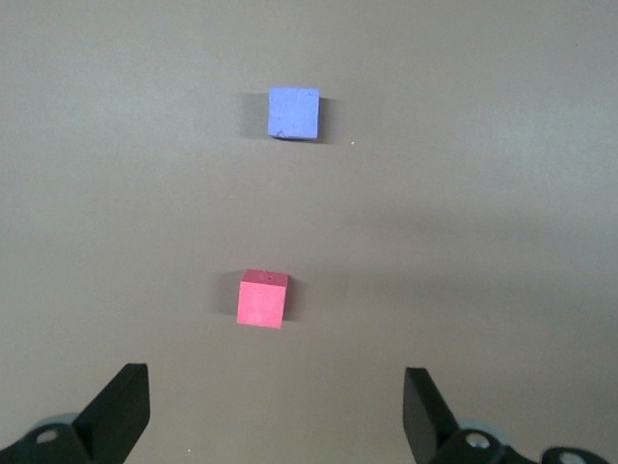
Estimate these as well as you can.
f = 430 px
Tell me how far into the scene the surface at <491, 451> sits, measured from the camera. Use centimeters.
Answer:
10.2 cm, roughly.
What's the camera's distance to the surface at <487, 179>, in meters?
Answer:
I'd estimate 0.606 m.
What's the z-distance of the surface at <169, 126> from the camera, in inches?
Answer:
Around 23.4 in.
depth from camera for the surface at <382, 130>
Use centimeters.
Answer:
59.4 cm from the camera.
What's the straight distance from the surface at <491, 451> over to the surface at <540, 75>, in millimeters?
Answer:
Approximately 609 mm.
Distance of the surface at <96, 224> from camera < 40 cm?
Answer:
No
